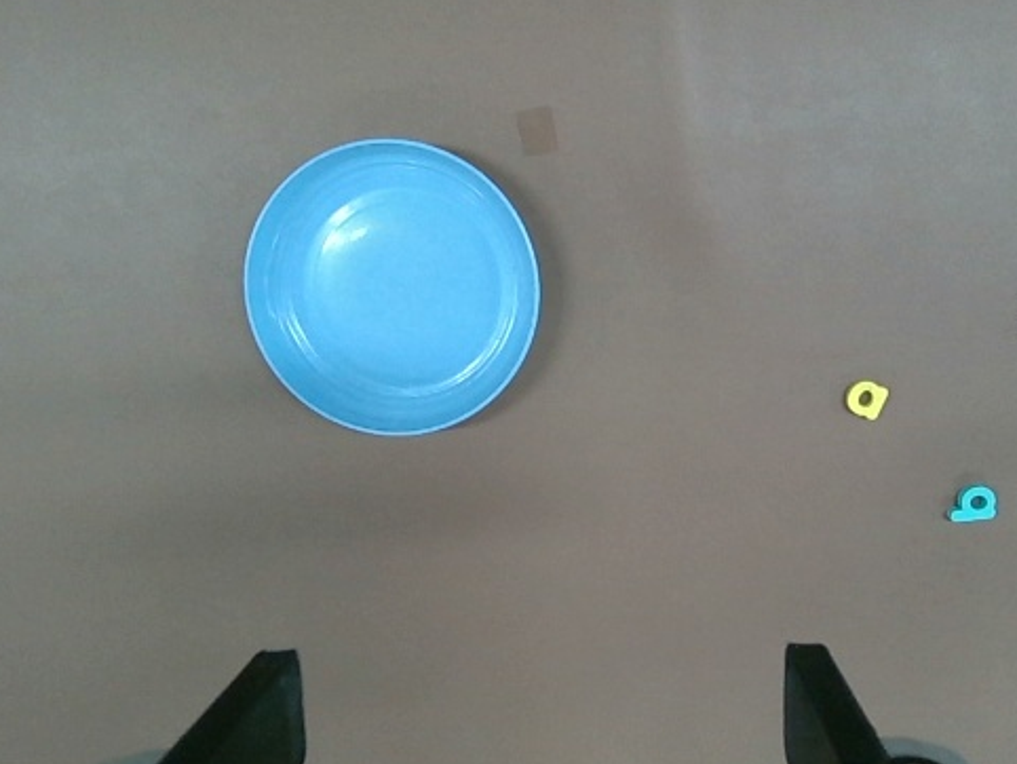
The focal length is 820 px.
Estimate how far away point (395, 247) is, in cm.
55.9
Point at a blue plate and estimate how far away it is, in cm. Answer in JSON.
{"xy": [393, 285], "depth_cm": 56.3}
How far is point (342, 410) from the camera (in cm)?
56.4
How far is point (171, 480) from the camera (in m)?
0.593
